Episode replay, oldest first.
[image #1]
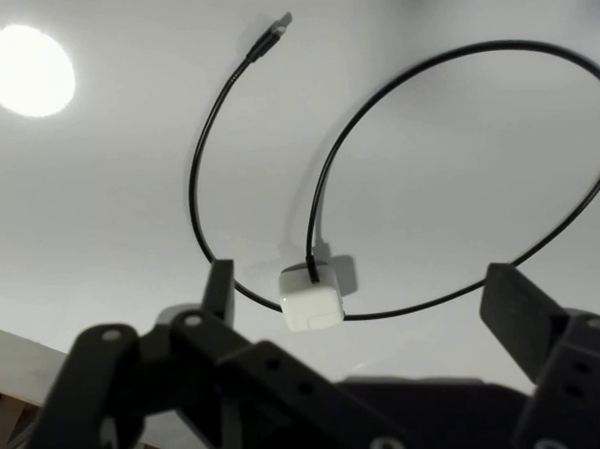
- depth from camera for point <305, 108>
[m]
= 0.274
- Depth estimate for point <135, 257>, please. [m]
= 0.337
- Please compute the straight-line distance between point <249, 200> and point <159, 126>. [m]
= 0.077
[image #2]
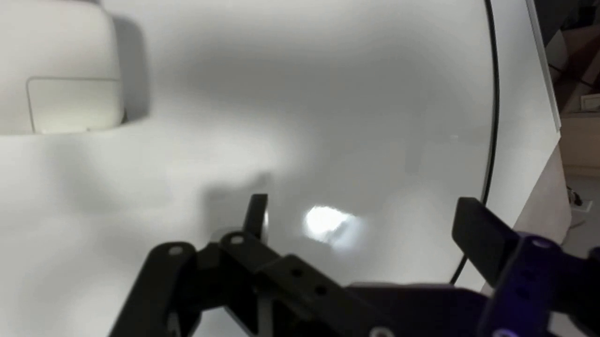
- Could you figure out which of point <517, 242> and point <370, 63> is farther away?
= point <370, 63>
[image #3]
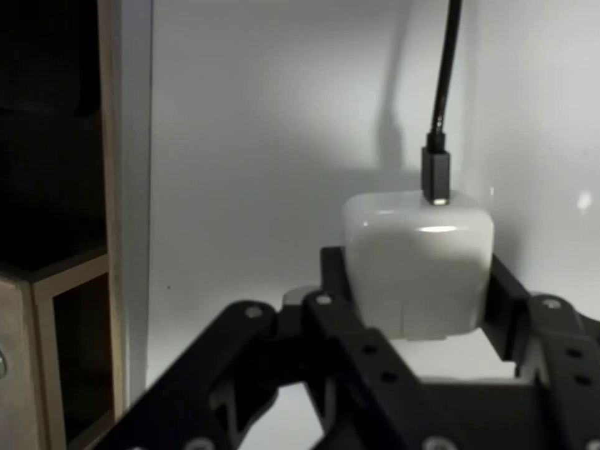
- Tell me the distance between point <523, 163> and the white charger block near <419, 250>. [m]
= 0.054
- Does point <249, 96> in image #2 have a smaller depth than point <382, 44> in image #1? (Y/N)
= Y
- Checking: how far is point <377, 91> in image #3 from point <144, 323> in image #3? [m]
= 0.180
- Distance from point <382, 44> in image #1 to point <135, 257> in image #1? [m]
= 0.224
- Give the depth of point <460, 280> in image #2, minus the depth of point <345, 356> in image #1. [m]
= -0.086
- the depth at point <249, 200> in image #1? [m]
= 0.313
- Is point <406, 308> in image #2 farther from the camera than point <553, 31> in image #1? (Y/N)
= N
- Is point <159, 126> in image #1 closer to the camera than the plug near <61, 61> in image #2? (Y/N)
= N
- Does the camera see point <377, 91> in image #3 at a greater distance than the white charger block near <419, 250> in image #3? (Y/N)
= Y
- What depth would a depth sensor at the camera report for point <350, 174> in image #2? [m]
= 0.241
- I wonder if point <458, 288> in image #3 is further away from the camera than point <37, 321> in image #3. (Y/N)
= N
